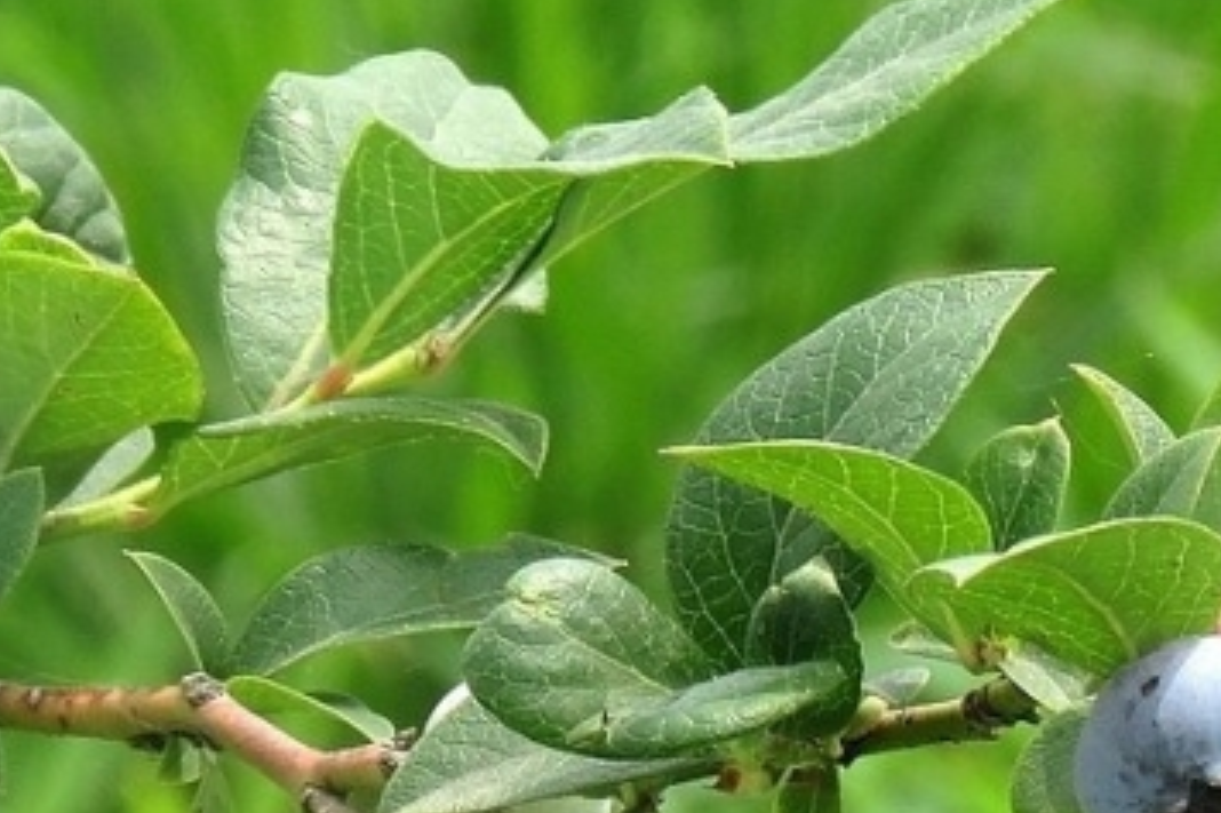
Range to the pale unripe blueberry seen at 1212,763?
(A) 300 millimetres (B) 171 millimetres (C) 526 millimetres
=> A
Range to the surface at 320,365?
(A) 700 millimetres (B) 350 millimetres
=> B
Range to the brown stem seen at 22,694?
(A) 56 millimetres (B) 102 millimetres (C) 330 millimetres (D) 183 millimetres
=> C
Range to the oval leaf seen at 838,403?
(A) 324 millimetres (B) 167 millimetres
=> A
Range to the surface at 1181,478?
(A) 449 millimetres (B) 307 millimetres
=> B
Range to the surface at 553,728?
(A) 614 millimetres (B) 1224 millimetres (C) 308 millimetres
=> C
